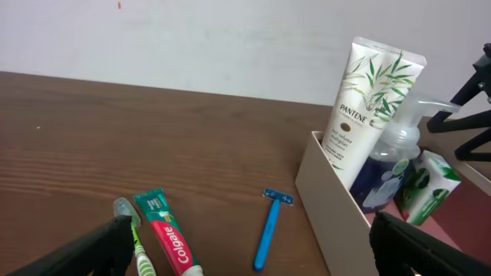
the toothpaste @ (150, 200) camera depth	11.4 inches
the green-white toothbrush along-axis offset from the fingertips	5.2 inches
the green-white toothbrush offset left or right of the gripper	left by 5.1 inches
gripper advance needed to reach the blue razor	7.7 inches
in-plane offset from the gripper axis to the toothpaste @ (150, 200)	left by 4.5 inches; down by 4.8 inches
